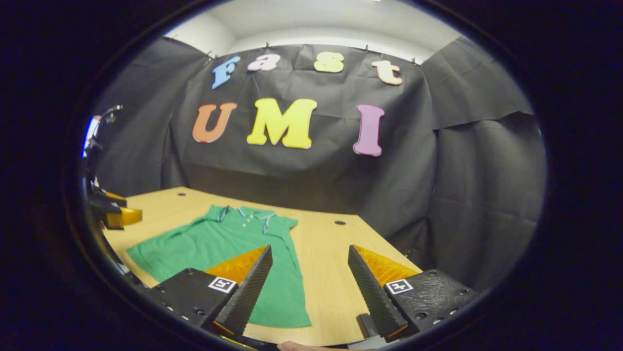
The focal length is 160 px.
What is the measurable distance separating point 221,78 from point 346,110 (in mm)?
1011

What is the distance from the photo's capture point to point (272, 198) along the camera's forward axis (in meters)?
0.811

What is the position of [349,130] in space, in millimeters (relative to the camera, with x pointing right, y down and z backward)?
(188, -288, -755)

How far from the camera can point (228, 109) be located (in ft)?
2.572

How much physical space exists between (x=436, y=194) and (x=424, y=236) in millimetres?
278

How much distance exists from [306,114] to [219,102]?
2.039 feet

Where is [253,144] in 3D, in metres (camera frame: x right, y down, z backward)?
(-0.321, -0.216, -0.774)

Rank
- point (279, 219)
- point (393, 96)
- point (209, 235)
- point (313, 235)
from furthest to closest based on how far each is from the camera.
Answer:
point (393, 96), point (279, 219), point (313, 235), point (209, 235)

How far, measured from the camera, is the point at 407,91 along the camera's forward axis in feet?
2.329

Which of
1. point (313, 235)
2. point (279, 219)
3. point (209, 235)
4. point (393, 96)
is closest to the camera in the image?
point (209, 235)

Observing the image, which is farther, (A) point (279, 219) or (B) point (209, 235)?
(A) point (279, 219)

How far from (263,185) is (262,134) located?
0.316 m

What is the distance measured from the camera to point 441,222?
55.9 cm

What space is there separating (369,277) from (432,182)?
879 mm

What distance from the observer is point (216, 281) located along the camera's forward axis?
6.1 centimetres

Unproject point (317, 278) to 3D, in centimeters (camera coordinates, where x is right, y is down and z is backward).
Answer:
(1.1, 26.0, -29.5)

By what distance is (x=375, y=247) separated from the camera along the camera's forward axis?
0.452m

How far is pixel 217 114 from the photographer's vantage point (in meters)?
0.780

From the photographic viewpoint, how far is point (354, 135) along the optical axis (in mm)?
753

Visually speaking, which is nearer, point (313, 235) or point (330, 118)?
point (313, 235)

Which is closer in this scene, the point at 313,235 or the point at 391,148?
the point at 313,235

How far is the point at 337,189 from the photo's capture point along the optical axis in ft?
2.630

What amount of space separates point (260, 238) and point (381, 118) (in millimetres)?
857
